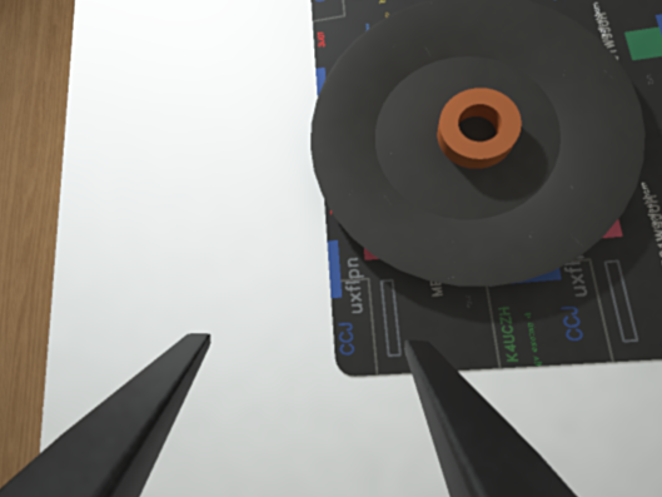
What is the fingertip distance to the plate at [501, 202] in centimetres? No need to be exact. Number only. 25
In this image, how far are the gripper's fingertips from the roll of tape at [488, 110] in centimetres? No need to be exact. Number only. 28
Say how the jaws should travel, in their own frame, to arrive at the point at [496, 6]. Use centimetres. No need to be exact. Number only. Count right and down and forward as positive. +15, -16, +28
